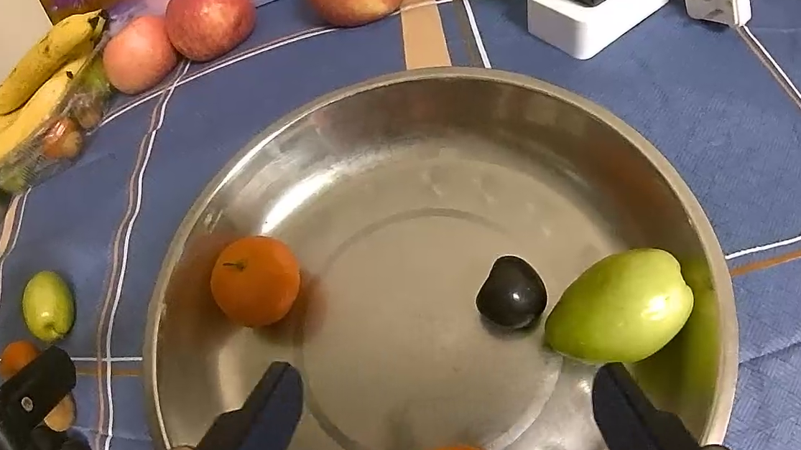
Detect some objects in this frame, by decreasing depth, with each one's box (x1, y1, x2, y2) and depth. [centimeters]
1. red apple: [103, 15, 178, 94], 27.3 cm
2. black plum: [476, 256, 547, 330], 15.7 cm
3. green pear: [545, 248, 693, 363], 13.3 cm

